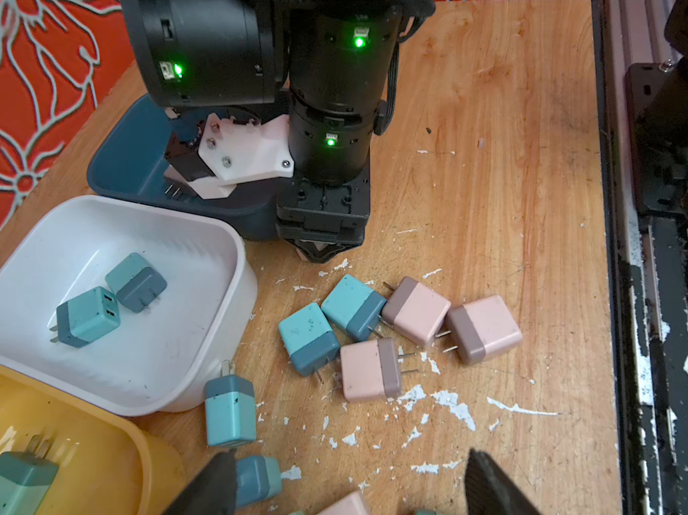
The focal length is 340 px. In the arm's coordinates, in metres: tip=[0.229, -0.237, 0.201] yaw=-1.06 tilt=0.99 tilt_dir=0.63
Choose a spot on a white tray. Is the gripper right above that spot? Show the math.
White tray: at (145, 369)
Spot straight below the gripper: (390, 475)
Gap right in the picture ~ -0.227 m
Gap up in the picture ~ 0.085 m
Picture right, in the arm's axes = (cos(yaw), sin(yaw)) = (cos(-1.06), sin(-1.06)) = (0.489, -0.872)
Picture up, in the arm's axes = (-sin(yaw), cos(yaw)) = (0.872, 0.489)
Move = gap right * picture right + gap up * picture up = -0.227 * (0.489, -0.872) + 0.085 * (0.872, 0.489) = (-0.037, 0.240) m
New position = tip + move = (0.229, -0.237) + (-0.037, 0.240) = (0.192, 0.003) m
Length of the move = sqrt((-0.037)**2 + 0.240**2) = 0.243 m
Lined up (within 0.02 m)? 0.243 >= 0.02, so no
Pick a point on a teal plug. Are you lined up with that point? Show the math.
Teal plug: at (21, 477)
Spot straight below the gripper: (390, 475)
Gap right in the picture ~ -0.290 m
Gap up in the picture ~ 0.000 m
Picture right, in the arm's axes = (cos(yaw), sin(yaw)) = (cos(-1.06), sin(-1.06)) = (0.489, -0.872)
Picture up, in the arm's axes = (-sin(yaw), cos(yaw)) = (0.872, 0.489)
Move = gap right * picture right + gap up * picture up = -0.290 * (0.489, -0.872) + 0.000 * (0.872, 0.489) = (-0.142, 0.253) m
New position = tip + move = (0.229, -0.237) + (-0.142, 0.253) = (0.087, 0.016) m
Length of the move = sqrt((-0.142)**2 + 0.253**2) = 0.290 m
Lined up (within 0.02 m)? 0.290 >= 0.02, so no
